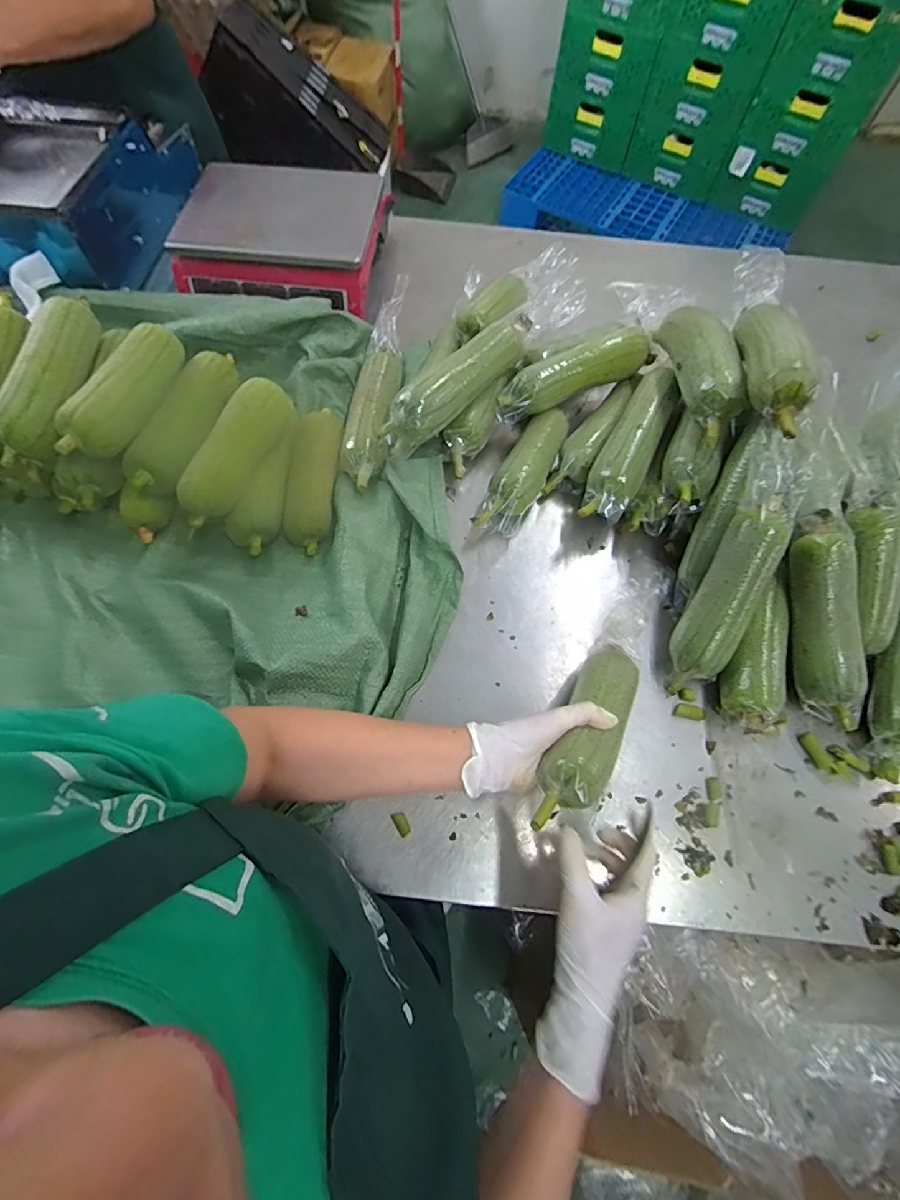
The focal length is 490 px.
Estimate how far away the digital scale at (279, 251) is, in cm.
78.4
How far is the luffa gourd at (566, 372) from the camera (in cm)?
67.5
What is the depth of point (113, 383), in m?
0.539
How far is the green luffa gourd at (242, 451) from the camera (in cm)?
57.9
